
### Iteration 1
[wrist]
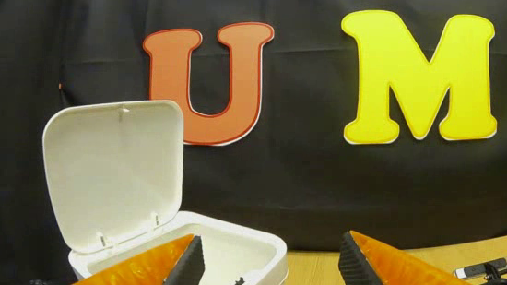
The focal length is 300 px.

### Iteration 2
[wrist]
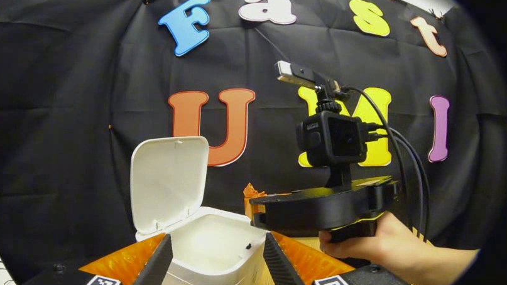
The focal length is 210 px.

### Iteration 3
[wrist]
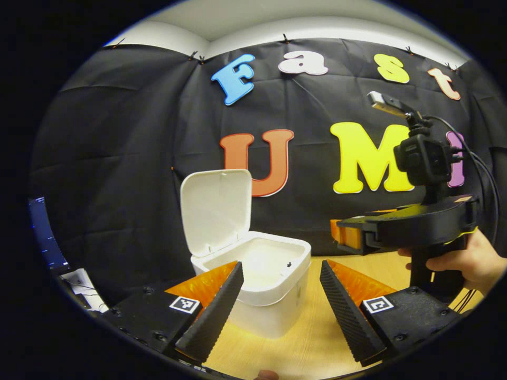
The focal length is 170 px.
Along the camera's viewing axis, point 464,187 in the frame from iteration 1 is 51 cm out.
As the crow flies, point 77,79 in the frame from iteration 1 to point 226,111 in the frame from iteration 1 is 41 cm.
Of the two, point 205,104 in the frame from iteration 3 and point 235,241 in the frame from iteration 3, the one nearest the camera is point 235,241 in the frame from iteration 3.
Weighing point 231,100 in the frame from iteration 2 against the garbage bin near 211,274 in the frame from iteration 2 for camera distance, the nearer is the garbage bin near 211,274 in the frame from iteration 2.
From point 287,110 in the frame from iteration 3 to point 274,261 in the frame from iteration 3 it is 60 cm.
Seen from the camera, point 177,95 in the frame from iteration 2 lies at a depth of 67 cm.
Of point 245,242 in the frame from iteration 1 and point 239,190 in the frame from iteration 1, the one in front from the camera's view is point 245,242 in the frame from iteration 1.
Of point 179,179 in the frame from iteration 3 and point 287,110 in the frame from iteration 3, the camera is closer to point 287,110 in the frame from iteration 3.
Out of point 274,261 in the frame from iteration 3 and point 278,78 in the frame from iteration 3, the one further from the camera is point 278,78 in the frame from iteration 3.
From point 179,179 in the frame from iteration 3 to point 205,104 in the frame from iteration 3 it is 43 cm.
